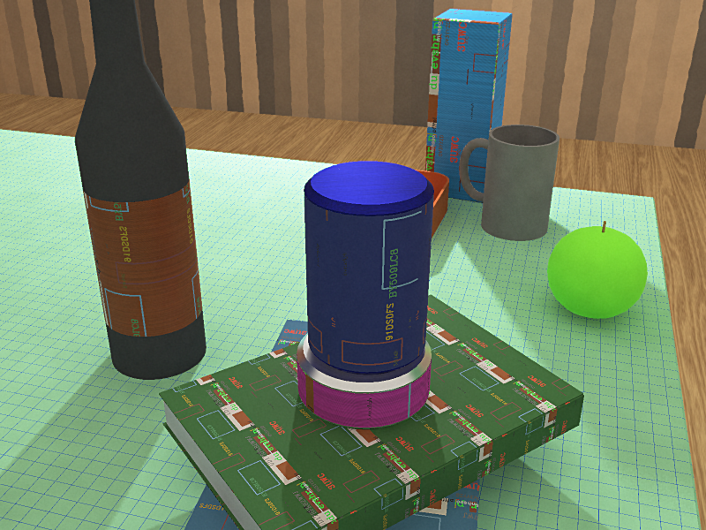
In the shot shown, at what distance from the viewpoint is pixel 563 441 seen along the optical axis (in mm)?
547

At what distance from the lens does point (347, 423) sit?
46.8 cm

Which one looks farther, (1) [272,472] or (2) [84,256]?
(2) [84,256]

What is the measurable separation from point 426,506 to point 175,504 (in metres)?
0.16

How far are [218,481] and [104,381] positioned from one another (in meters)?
0.20

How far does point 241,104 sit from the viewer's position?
3.32 metres

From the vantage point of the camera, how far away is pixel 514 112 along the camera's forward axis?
304.5 cm

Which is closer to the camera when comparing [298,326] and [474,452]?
[474,452]

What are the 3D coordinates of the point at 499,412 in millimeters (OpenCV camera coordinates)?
(92, 92, 489)

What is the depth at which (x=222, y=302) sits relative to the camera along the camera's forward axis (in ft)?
2.34

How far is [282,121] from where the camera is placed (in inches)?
126.83

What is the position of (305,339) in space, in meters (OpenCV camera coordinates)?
(-0.030, 0.048, 0.498)

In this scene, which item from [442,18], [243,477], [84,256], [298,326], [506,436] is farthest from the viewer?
[442,18]

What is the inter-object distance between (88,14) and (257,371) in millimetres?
3179

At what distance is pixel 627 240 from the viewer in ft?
2.17

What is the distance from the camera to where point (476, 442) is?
464 millimetres

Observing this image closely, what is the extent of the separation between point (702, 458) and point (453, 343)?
1085mm

